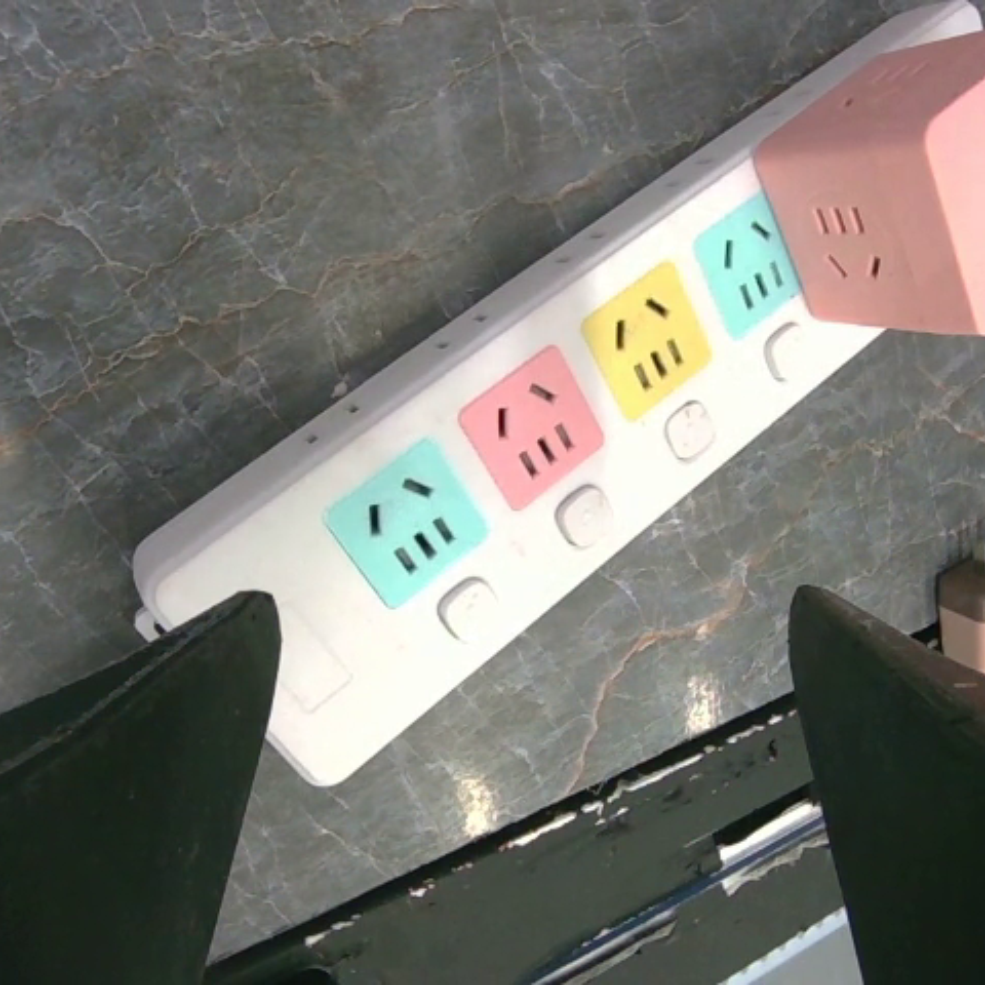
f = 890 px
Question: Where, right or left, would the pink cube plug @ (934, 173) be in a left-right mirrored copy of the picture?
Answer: left

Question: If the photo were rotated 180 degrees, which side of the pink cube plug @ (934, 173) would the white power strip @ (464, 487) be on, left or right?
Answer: right

